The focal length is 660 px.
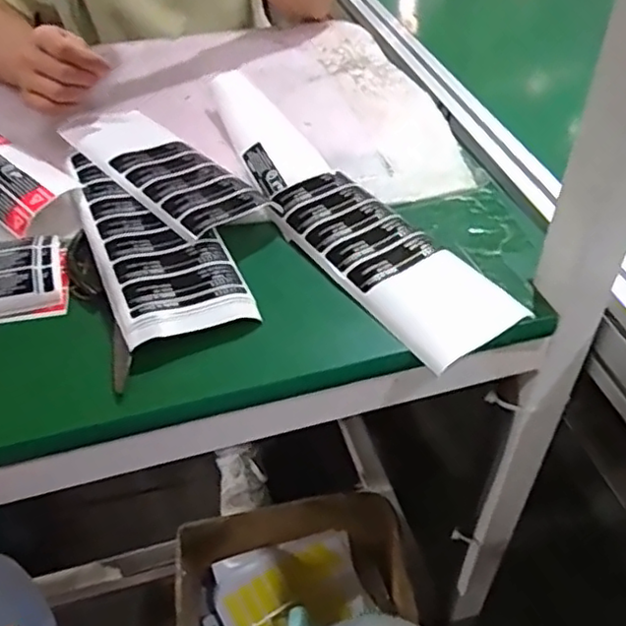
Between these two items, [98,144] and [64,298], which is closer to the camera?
[64,298]

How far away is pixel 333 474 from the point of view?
122.3 cm

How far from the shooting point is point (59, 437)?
0.41m

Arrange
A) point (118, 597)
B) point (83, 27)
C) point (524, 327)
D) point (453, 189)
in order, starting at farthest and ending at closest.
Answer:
point (118, 597), point (83, 27), point (453, 189), point (524, 327)

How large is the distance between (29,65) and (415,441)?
103.2 centimetres

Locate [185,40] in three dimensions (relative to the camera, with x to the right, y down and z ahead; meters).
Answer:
(-0.161, -0.343, 0.827)

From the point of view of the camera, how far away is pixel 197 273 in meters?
0.48

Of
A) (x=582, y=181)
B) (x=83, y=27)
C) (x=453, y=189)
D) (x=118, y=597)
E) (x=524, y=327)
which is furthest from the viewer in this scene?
(x=118, y=597)

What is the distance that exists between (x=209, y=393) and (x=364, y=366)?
0.11 meters

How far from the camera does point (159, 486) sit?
1.25m

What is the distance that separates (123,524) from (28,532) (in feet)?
0.55

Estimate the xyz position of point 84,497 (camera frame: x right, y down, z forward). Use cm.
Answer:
(-41.8, 33.7, 119.8)

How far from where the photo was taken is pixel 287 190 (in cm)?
56.1

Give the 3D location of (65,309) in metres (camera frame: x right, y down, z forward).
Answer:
(-0.183, -0.003, 0.484)

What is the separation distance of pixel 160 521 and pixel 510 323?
3.328 ft

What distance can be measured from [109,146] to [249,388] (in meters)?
0.29

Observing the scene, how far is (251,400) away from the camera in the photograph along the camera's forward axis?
437 millimetres

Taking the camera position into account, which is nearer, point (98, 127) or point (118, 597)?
point (98, 127)

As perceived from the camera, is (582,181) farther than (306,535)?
No

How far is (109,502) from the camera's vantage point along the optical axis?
1223 mm

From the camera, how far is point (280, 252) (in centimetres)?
53.4

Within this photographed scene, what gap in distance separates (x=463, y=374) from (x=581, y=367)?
111mm

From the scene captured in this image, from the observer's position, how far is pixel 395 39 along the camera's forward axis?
0.90 metres
